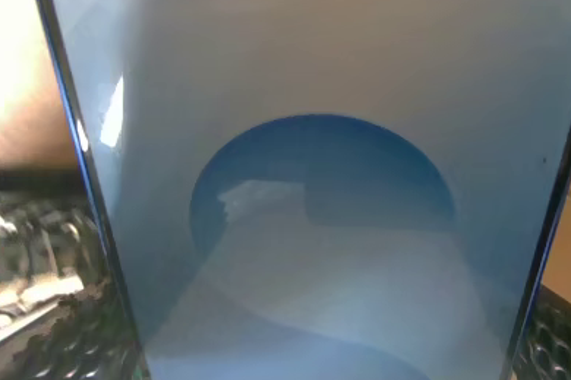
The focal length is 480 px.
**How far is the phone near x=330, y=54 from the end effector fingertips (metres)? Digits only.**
0.055

